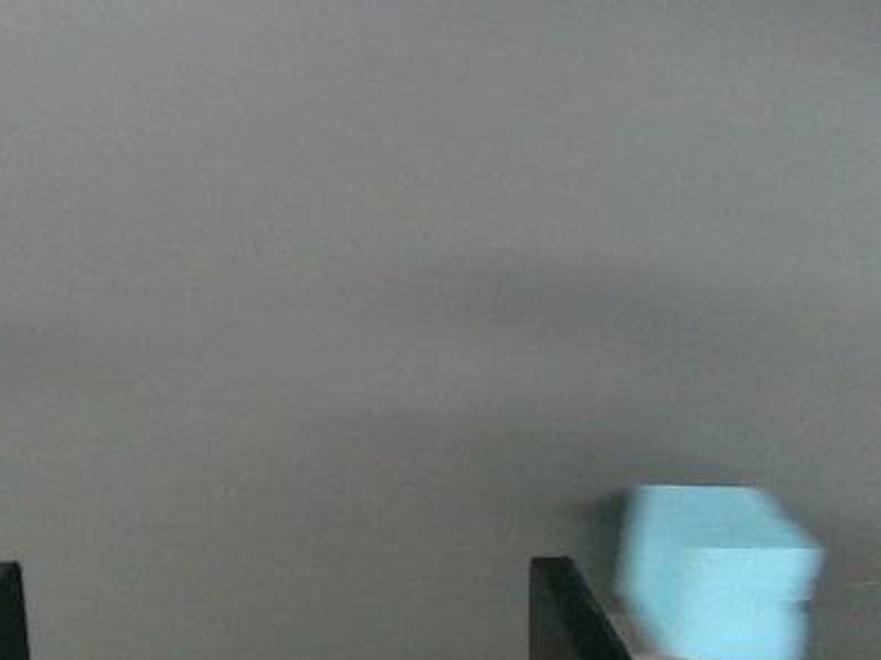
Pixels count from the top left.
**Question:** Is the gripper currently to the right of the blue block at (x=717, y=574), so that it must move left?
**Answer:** no

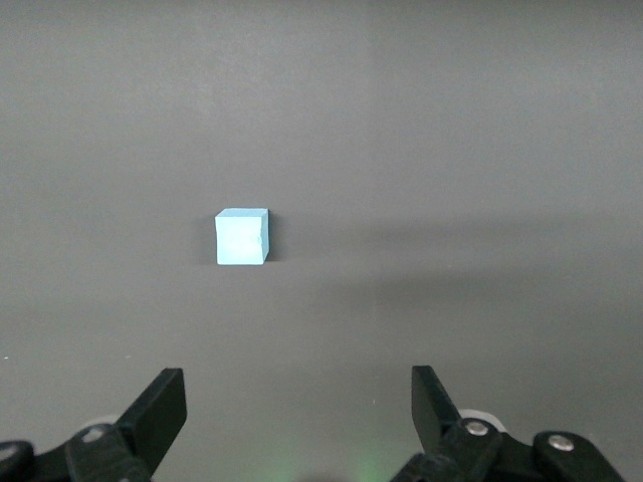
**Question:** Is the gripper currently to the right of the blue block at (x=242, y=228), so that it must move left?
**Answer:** yes

